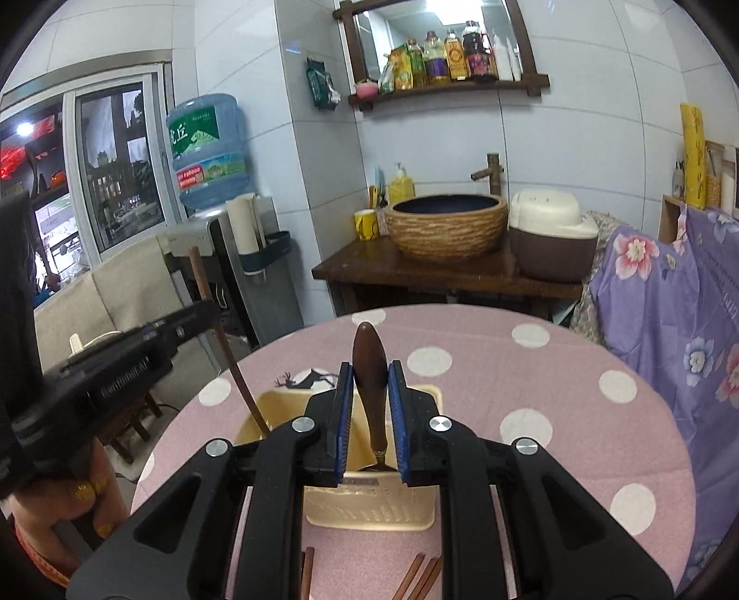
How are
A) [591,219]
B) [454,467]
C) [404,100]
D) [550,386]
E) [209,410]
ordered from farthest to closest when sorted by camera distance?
[404,100], [591,219], [209,410], [550,386], [454,467]

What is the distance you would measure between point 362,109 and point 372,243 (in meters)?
0.57

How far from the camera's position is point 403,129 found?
0.98 meters

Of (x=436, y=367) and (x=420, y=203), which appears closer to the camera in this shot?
(x=436, y=367)

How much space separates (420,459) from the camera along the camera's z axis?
0.216ft

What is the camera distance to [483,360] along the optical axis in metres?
0.41

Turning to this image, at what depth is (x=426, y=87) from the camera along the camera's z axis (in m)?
0.78

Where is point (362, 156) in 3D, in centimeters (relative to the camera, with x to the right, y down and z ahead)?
(-3.4, -60.4, 110.7)

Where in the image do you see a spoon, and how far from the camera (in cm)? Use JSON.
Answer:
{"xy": [368, 365], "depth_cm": 12.1}

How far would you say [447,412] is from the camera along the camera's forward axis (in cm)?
34.2

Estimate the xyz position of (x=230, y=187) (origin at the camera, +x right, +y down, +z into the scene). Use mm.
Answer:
(-452, -360, 791)

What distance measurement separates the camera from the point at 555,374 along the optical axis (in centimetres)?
34.8

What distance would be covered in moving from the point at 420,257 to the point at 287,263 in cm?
51.4

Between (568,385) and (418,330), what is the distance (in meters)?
0.28

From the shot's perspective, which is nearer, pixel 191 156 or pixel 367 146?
pixel 191 156

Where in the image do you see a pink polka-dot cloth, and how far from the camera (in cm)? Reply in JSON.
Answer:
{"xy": [531, 393], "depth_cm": 33.3}

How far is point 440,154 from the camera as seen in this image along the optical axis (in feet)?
3.18

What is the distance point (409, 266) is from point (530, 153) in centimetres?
64.0

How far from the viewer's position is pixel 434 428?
7.3 centimetres

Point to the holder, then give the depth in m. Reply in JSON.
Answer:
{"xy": [370, 503], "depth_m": 0.172}
